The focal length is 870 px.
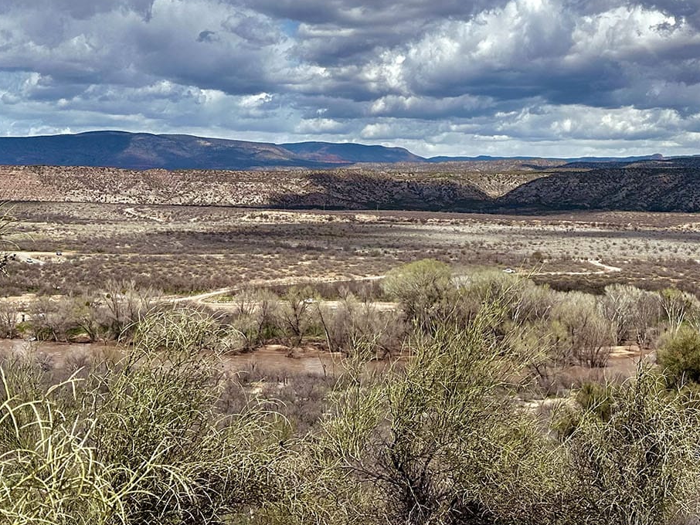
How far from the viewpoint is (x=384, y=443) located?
906cm

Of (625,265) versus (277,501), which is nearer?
(277,501)

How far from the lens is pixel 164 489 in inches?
292

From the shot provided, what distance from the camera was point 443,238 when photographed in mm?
74331

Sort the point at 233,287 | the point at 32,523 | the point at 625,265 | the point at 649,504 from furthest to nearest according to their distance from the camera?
the point at 625,265, the point at 233,287, the point at 649,504, the point at 32,523

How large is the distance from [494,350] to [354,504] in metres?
2.23

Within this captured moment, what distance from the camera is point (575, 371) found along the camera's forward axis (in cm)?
2163

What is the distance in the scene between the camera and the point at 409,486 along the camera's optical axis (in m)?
8.86

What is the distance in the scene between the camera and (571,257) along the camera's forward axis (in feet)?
180

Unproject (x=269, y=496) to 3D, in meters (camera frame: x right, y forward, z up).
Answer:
(-0.70, 8.34, -2.12)

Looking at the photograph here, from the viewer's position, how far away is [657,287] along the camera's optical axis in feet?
117

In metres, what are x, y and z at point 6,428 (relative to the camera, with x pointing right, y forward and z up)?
(-4.17, 11.49, -2.00)

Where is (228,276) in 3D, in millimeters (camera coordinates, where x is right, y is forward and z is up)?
(-5618, 42296, -552)

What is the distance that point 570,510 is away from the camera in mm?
9530

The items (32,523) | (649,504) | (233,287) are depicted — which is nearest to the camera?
(32,523)

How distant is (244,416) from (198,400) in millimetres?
978

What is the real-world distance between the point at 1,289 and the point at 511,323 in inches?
1123

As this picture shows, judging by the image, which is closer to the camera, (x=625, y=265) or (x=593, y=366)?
(x=593, y=366)

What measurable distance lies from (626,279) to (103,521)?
36.1 meters

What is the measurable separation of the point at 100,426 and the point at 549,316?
20068 mm

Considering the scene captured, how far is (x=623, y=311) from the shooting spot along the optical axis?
2769 centimetres

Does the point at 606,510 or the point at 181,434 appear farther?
the point at 606,510

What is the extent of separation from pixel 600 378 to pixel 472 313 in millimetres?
8646
